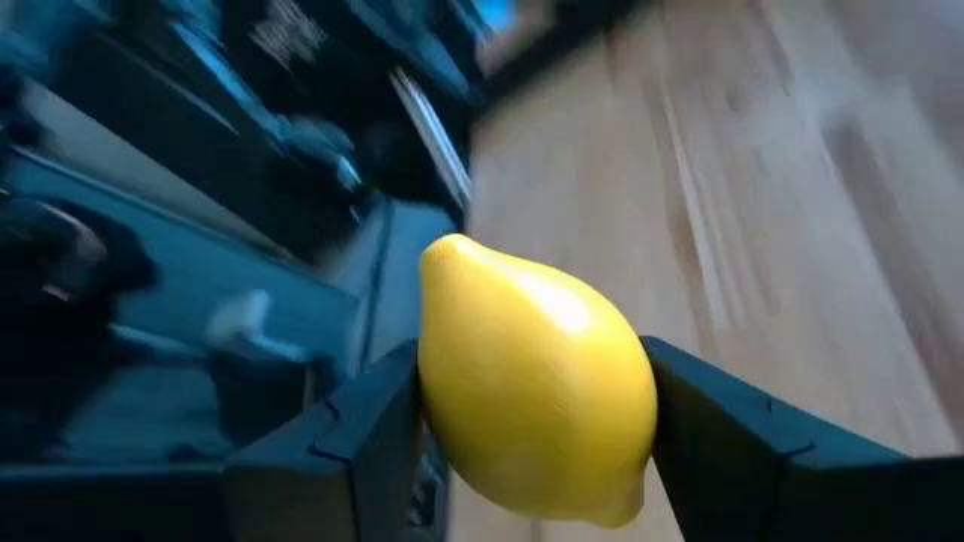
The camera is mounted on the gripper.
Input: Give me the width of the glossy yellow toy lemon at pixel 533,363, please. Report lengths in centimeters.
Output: about 4.3 centimeters
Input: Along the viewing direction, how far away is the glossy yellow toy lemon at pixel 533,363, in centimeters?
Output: about 8.0 centimeters
